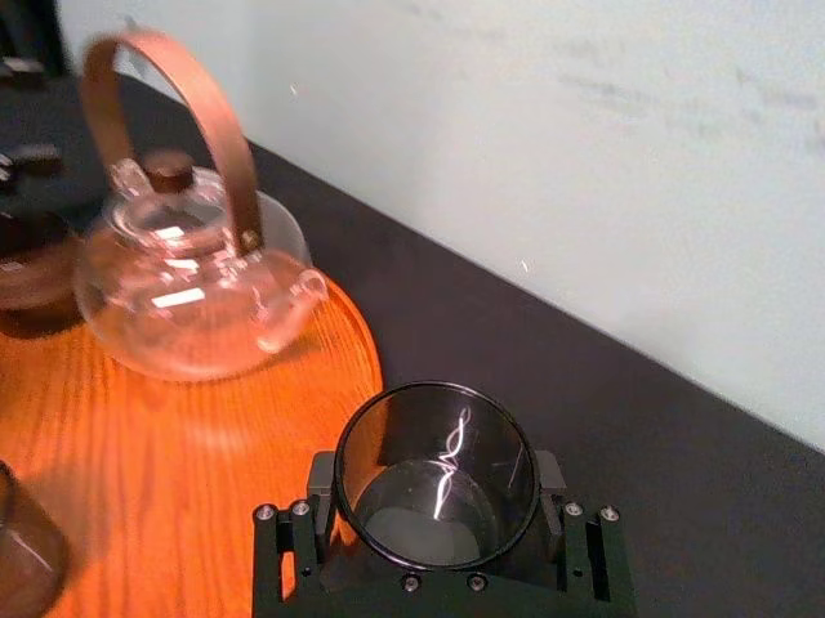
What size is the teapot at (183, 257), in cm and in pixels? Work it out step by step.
Real size ~ 18.1 cm
Endpoints: (82, 83), (247, 368)
Size in the image = sqrt((247 - 82)**2 + (368 - 83)**2) = 329 px
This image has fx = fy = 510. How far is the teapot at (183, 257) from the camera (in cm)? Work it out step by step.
Distance from the camera = focal length * real size / size in the image = 510 * 18.1 / 329 = 28.1 cm
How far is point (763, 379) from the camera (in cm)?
32.3
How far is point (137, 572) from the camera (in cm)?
23.0
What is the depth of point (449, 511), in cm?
19.7
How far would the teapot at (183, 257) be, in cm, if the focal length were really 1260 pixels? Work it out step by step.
Distance from the camera = focal length * real size / size in the image = 1260 * 18.1 / 329 = 69.3 cm
